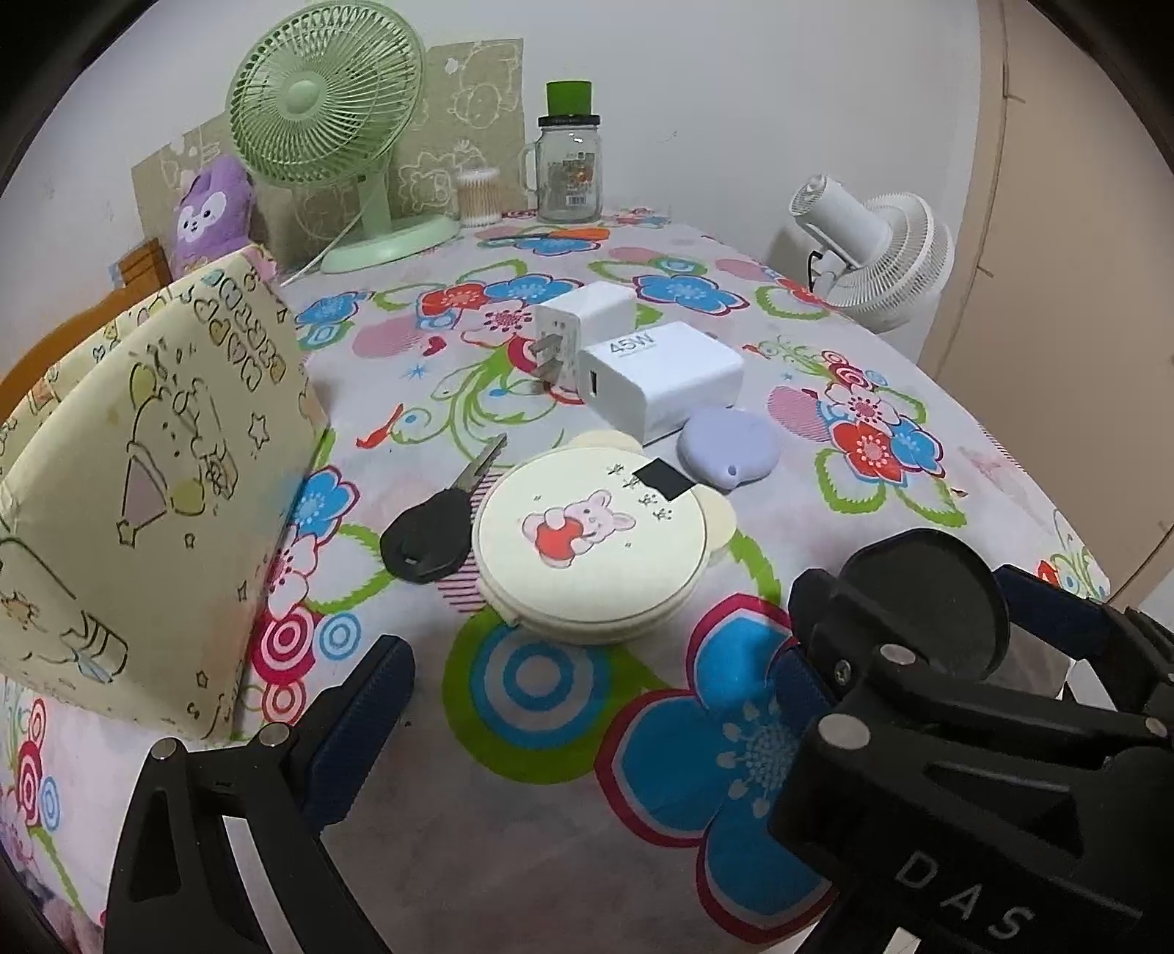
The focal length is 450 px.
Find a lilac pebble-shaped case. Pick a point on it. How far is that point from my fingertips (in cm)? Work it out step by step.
Where the fingertips would meet: pixel (590, 630), depth ≈ 13.1 cm
Lilac pebble-shaped case: pixel (728, 443), depth ≈ 16.1 cm
Forward = object depth - fingertip depth = 16.1 - 13.1 = 3.0 cm
Right of the fingertips ≈ 5.1 cm
Down from the fingertips ≈ -6.0 cm
Distance = √(forward² + right² + down²) = √(3.0² + 5.1² + (-6.0)²) = 8.4 cm
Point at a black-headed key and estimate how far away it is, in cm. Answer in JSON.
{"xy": [428, 539], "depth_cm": 14.1}
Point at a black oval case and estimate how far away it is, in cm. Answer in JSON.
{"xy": [929, 594], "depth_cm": 10.2}
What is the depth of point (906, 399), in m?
0.208
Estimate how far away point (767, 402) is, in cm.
19.9
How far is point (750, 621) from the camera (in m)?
0.124
